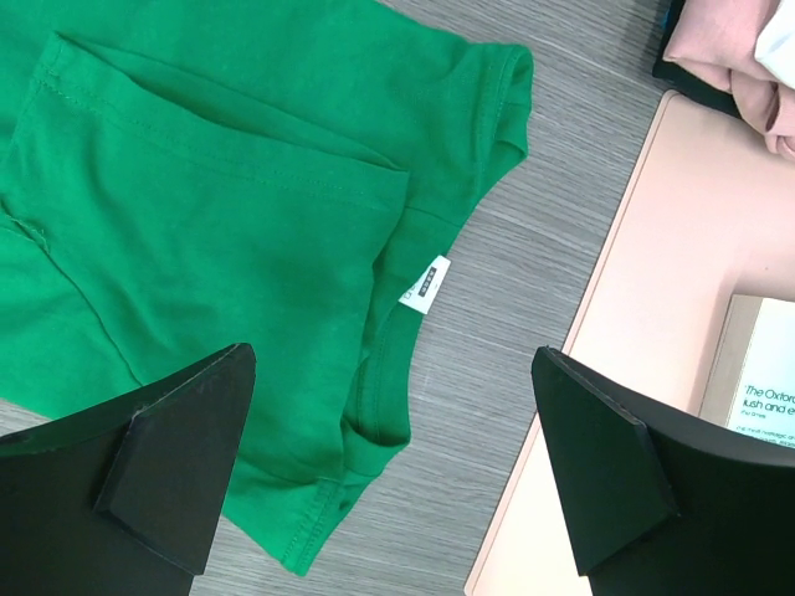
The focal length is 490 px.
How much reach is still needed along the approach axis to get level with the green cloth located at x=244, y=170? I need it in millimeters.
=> 104 mm
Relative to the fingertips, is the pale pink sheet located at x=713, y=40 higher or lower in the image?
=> higher
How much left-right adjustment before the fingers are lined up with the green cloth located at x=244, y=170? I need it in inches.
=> 2.7 in to the left
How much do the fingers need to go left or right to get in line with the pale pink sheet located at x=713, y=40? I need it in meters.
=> 0.139 m to the right
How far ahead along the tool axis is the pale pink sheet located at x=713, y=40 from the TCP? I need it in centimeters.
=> 13.8 cm
